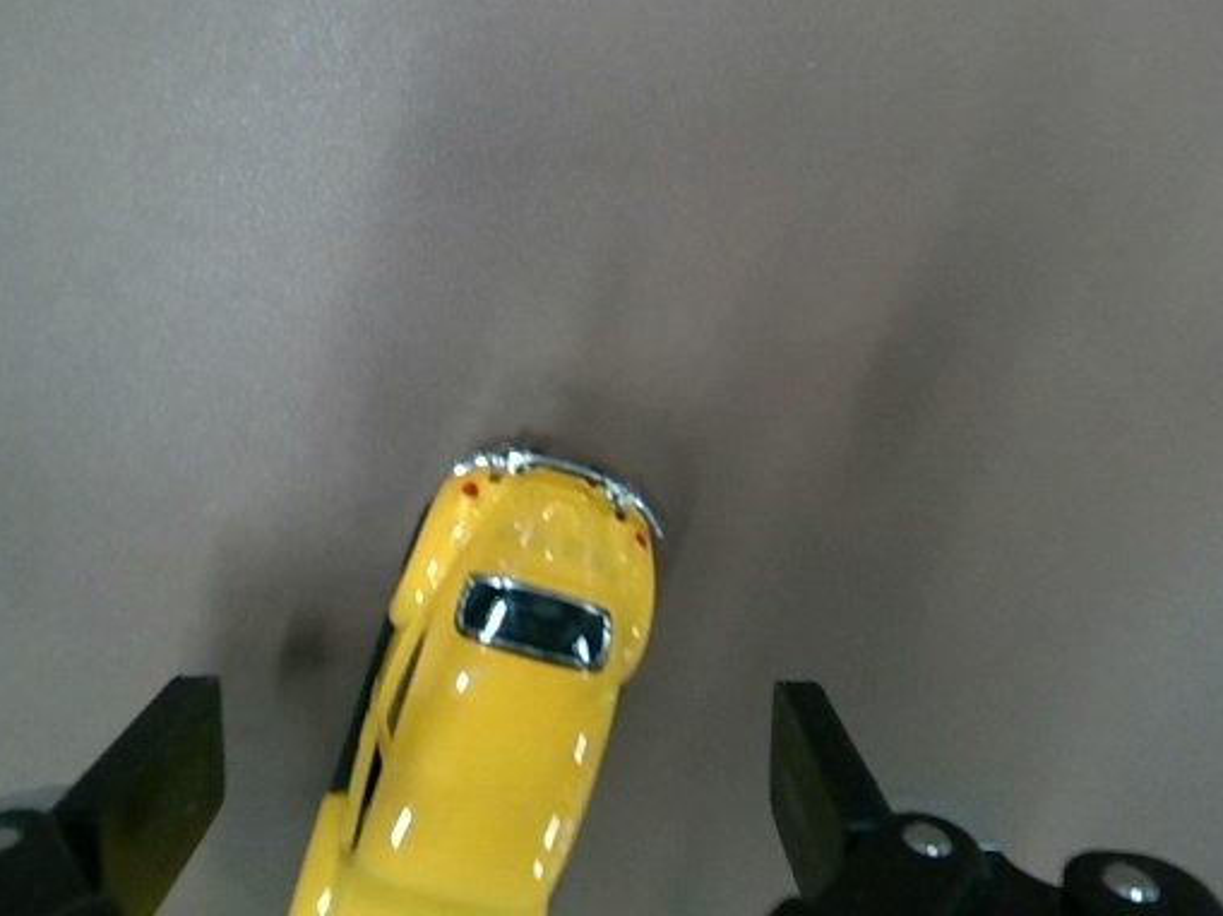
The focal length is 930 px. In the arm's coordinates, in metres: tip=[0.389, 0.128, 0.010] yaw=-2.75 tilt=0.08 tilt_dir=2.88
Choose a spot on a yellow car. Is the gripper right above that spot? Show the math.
Yellow car: pixel (496, 727)
Going straight down, the gripper lands at: (501, 701)
Offset right in the image: about -0.001 m
Offset up in the image: about 0.012 m, ignoring height (the point only appears below the landing spot because of the viewpoint)
Image right, in the arm's axes = (cos(yaw), sin(yaw)) = (cos(-2.75), sin(-2.75)) = (-0.924, -0.382)
Image up, in the arm's axes = (-sin(yaw), cos(yaw)) = (0.382, -0.924)
Move = offset right * image right + offset up * image up = -0.001 * (-0.924, -0.382) + 0.012 * (0.382, -0.924) = (0.006, -0.011) m
Goal = tip + move = (0.389, 0.128) + (0.006, -0.011) = (0.395, 0.117) m
Length of the move = sqrt(0.006^2 + (-0.011)^2) = 0.013 m
Lined up (within 0.02 m)? 0.013 < 0.02, so yes
